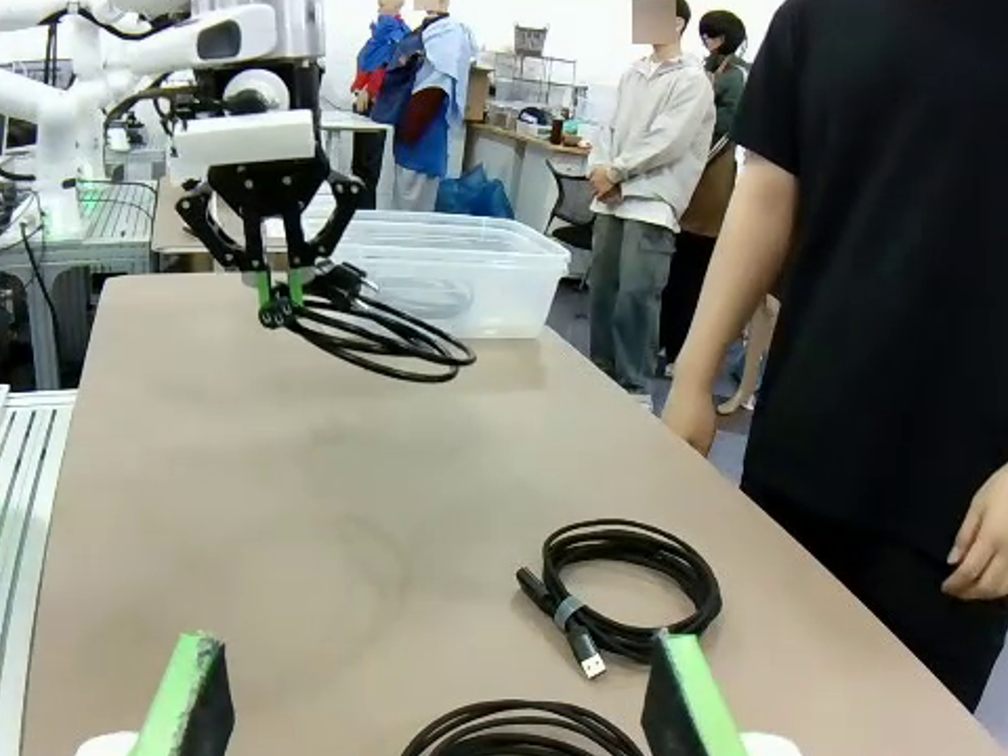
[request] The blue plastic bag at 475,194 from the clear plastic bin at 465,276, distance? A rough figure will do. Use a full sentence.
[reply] As the crow flies, the blue plastic bag at 475,194 to the clear plastic bin at 465,276 is 302 cm.
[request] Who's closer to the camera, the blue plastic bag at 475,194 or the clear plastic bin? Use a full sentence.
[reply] Of the blue plastic bag at 475,194 and the clear plastic bin, the one in front from the camera's view is the clear plastic bin.
